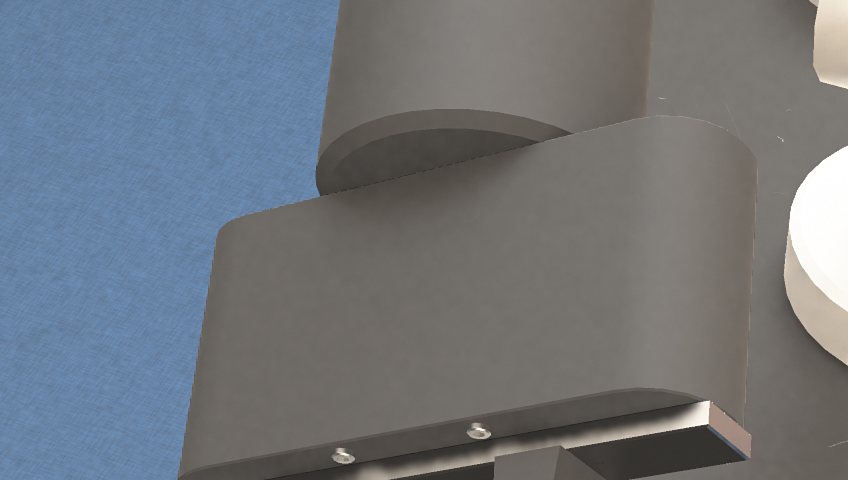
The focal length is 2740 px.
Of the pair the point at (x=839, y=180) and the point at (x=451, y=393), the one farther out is the point at (x=839, y=180).
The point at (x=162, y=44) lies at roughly 274.3 cm from the camera.
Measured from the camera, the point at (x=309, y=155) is 261.5 cm away.
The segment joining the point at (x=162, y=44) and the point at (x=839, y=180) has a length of 168.0 cm.
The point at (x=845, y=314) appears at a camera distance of 107.8 cm.
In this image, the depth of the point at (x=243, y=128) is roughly 264.5 cm.
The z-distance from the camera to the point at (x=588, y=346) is 54.4 cm.
